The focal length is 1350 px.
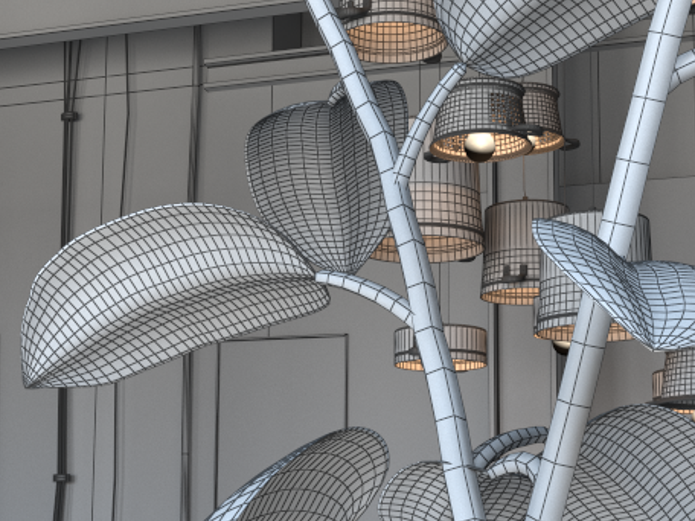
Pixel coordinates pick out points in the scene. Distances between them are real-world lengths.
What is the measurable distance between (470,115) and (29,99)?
179 inches

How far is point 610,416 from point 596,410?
5.92 m

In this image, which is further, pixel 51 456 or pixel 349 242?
pixel 51 456

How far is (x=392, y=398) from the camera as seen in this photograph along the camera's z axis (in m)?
6.75

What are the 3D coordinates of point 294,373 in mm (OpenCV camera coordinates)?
(-270, 585, 6927)

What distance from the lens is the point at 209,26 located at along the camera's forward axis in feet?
24.6

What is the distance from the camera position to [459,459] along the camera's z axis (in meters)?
0.40

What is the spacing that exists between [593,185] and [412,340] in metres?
2.24

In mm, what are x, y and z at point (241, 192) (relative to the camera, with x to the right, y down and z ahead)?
(-564, -357, 7235)

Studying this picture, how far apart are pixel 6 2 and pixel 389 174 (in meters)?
7.05

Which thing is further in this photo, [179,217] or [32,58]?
[32,58]

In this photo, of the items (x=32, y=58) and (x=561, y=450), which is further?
(x=32, y=58)

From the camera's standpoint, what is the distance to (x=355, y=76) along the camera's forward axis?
50 cm

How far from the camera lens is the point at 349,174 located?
635mm

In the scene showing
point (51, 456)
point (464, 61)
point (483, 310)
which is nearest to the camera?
point (464, 61)

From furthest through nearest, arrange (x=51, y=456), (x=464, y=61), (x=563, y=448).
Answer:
(x=51, y=456), (x=464, y=61), (x=563, y=448)

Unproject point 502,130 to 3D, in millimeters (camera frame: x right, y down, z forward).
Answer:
(427, -357, 3779)

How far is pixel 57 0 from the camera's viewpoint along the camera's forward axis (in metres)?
7.07

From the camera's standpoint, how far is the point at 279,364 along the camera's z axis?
22.8 feet

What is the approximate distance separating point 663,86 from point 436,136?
3.52 metres

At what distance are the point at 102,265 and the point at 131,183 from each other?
7061 millimetres

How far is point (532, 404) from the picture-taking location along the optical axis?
19.4ft

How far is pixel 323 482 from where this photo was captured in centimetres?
32
